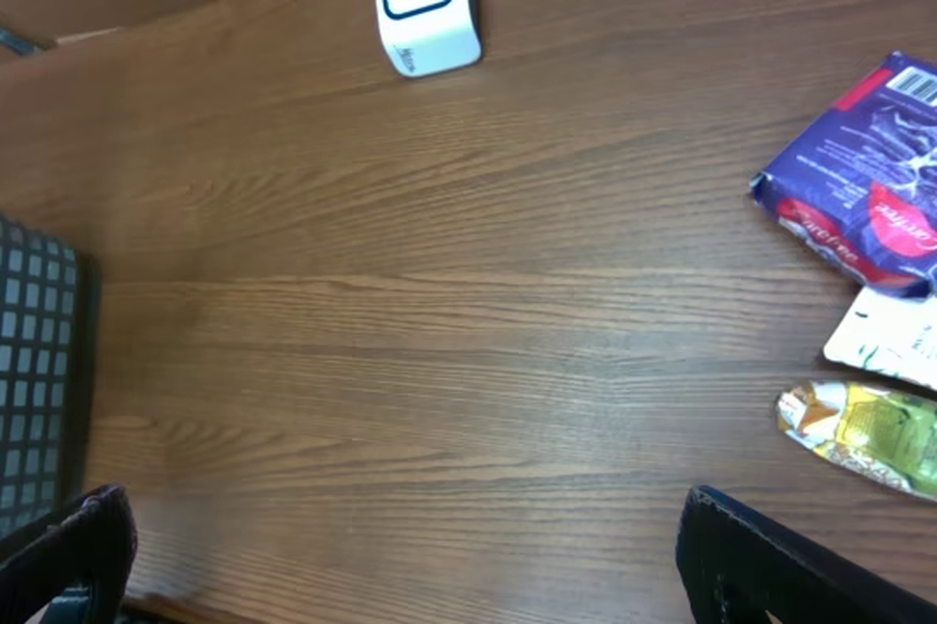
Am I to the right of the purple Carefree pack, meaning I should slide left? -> No
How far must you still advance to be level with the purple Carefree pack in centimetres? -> 28.9 centimeters
